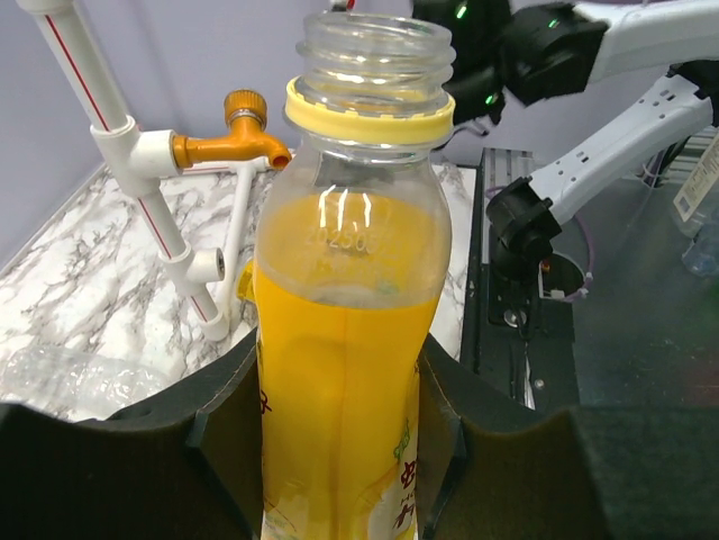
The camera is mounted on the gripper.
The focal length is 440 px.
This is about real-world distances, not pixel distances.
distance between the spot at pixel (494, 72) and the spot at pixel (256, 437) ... 37.8 cm
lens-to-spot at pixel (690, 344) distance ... 57.4 cm
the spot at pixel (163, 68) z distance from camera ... 85.2 cm
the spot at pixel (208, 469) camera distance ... 6.8 cm
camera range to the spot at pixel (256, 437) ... 10.0 cm
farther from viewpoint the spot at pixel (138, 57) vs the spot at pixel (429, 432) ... The spot at pixel (138, 57)
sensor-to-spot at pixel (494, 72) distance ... 38.0 cm
